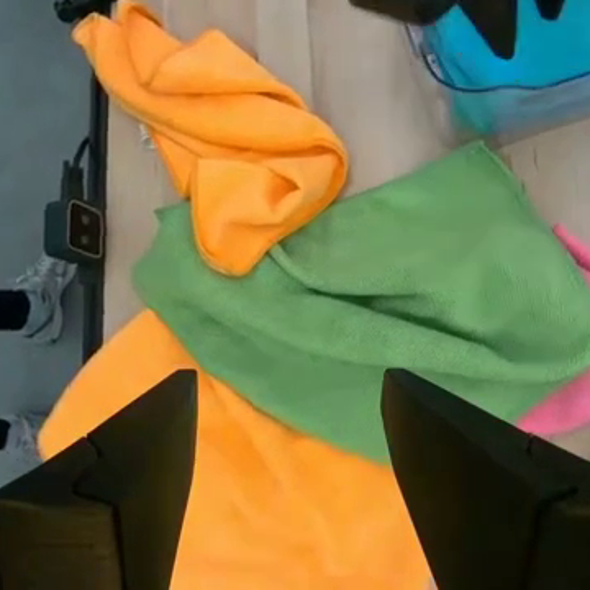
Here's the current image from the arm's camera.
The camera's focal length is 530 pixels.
1. To be placed on the blue towel @ [571, 46], does the orange towel @ [254, 156] have to go down or up in the frame?
up
2. Which way must the orange towel @ [254, 156] move to reach the blue towel @ [571, 46], left or right?
right
